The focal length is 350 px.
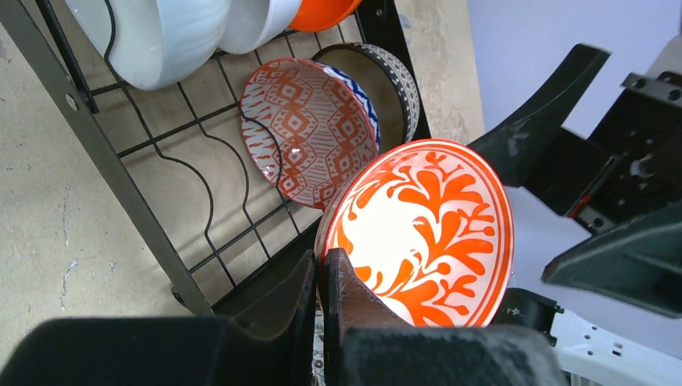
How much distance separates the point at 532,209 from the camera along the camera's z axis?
2.267ft

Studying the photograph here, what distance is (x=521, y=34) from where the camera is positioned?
58.2 cm

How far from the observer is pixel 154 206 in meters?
0.243

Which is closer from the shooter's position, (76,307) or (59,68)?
(59,68)

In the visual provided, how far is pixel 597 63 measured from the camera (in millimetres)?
207

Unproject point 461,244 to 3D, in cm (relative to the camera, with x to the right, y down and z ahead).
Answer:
(6.3, 2.6, 18.8)

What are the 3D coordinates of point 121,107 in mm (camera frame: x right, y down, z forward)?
(-149, -59, 226)

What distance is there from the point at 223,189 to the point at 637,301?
27.1 cm

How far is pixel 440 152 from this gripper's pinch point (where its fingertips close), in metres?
0.070

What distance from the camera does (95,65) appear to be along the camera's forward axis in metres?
0.218

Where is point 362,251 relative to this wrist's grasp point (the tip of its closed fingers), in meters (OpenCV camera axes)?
(0.015, 0.001, 0.018)

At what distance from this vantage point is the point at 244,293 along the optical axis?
26.0 cm

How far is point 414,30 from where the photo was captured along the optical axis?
1.576ft

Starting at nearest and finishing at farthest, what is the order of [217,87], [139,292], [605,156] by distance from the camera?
1. [605,156]
2. [139,292]
3. [217,87]

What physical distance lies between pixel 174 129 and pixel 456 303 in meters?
0.223

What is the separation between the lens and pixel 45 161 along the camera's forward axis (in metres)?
0.201

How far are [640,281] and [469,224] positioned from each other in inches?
3.21

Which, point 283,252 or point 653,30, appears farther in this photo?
point 653,30

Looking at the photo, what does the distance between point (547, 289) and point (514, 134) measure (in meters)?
0.645

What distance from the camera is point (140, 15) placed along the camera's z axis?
198 millimetres

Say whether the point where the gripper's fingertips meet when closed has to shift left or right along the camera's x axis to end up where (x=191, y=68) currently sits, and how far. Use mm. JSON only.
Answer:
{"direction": "left", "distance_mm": 74}

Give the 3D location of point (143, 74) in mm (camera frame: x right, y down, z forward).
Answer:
(-111, -67, 188)

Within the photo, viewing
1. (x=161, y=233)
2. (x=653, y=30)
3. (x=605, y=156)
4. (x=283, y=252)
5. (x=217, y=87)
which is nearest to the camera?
(x=161, y=233)

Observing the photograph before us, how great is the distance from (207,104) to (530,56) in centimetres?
55.3

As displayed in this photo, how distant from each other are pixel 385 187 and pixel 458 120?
17.95 inches

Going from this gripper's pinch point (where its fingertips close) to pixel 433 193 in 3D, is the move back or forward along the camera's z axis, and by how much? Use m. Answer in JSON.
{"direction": "forward", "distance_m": 0.031}

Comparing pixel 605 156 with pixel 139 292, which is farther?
pixel 139 292
